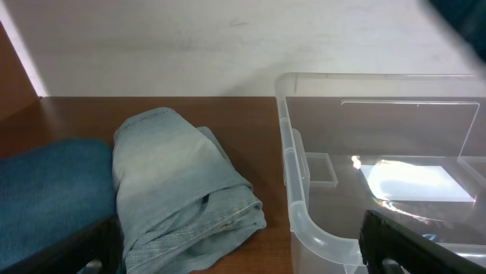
Query: For the light jeans near (x=190, y=205), the stationary target, which direction must the container near (x=383, y=132) be moved horizontally in the image?
Result: Left
Query: Answer up or down. In the frame, which way is the light jeans near (x=190, y=205) from the container near (x=383, y=132)?
Result: Down
Query: gripper goes 7.3 inches forward, fingertips short of the light jeans near (x=190, y=205)? Write 1 for yes and 0 for no.
Result: 0
Query: Which way does the container near (x=383, y=132) need to move relative to the camera to reach the light jeans near (x=190, y=205), farther or closer?
Result: Closer
